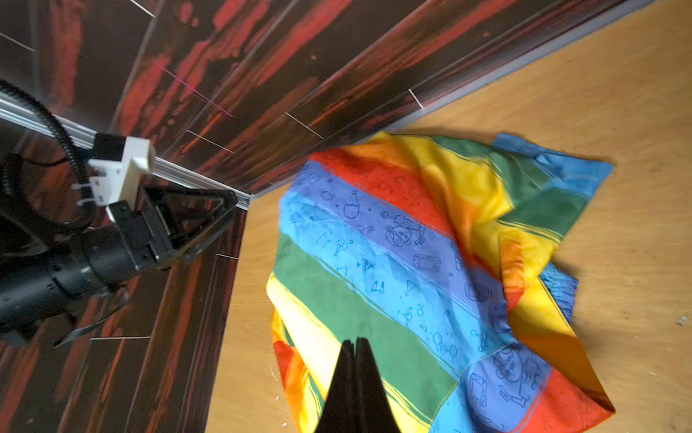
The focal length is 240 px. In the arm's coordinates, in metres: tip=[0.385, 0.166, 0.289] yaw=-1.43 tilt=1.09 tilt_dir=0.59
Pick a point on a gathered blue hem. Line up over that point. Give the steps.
Gathered blue hem: pixel (559, 289)
Going straight down, the gripper lands at: (479, 345)
Error right in the image ≈ 0.073 m
Error up in the image ≈ 0.049 m
Image right, in the arm's axes = (cos(yaw), sin(yaw)) = (cos(-1.43), sin(-1.43)) = (0.140, -0.990)
Image up, in the arm's axes = (-sin(yaw), cos(yaw)) = (0.990, 0.140)
Move = error right * image right + error up * image up = 0.073 * (0.140, -0.990) + 0.049 * (0.990, 0.140) = (0.059, -0.065) m
Target = tip + move = (0.385, 0.166) + (0.059, -0.065) = (0.444, 0.101) m
Distance to move = sqrt(0.059^2 + (-0.065)^2) = 0.088 m
Lined up before the move (within 0.02 m)? 0.088 >= 0.02, so no
